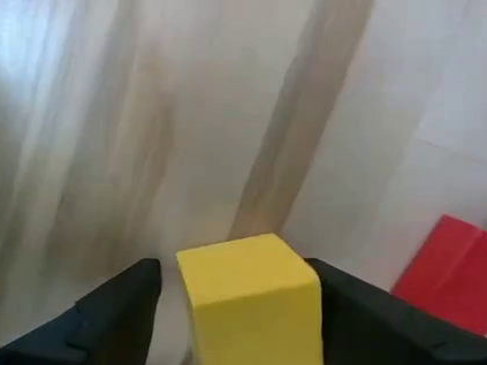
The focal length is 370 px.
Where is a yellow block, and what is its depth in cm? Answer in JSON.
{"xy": [251, 282], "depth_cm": 8.2}
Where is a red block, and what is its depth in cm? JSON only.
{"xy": [466, 275], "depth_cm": 11.3}
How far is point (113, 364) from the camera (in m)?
0.07
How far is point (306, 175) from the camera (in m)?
0.10
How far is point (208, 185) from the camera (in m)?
0.10
